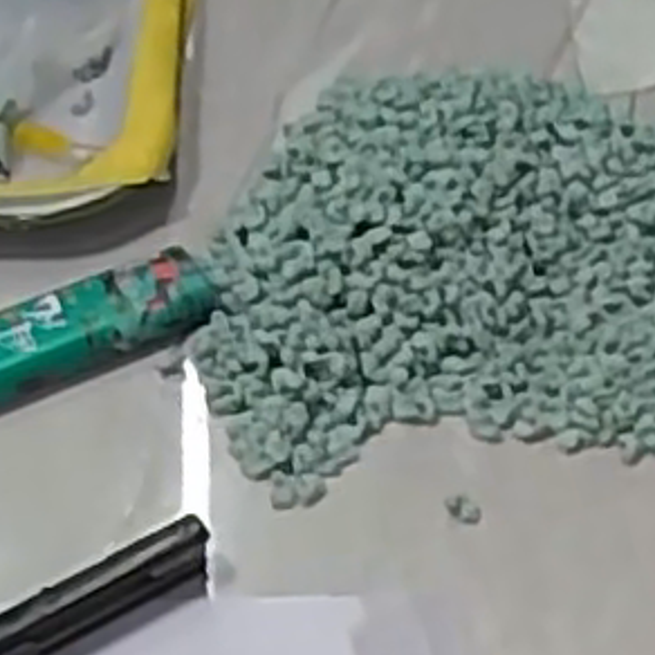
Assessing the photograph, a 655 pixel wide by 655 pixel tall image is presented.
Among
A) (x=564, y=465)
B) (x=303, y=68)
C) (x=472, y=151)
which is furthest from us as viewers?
(x=303, y=68)

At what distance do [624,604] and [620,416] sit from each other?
5.1cm

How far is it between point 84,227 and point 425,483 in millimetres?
113

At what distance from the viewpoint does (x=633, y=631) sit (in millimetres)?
308

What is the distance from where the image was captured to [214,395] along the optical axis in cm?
34.8

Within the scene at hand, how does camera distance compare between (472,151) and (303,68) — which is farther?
(303,68)

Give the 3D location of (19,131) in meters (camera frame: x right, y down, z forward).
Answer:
(-0.084, -0.053, 0.405)

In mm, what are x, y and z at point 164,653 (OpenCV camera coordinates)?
(-33, 66, 301)

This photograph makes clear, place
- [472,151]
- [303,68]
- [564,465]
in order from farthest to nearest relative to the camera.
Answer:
[303,68]
[472,151]
[564,465]

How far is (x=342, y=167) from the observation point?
0.382m

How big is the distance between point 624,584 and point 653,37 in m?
0.201

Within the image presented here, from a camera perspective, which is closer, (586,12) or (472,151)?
(472,151)

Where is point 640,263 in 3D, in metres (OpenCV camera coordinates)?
(0.075, -0.015, 0.379)

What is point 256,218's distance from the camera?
379 millimetres

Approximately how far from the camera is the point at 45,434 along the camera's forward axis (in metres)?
0.342

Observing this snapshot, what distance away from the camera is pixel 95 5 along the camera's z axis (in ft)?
1.463

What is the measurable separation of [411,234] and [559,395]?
5.2 cm

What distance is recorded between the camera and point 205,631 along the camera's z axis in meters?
0.305

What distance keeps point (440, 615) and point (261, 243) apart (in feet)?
0.354

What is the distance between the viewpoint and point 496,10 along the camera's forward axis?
47.4 centimetres

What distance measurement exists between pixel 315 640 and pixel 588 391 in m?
0.092

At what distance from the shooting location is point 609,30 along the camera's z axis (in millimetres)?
459
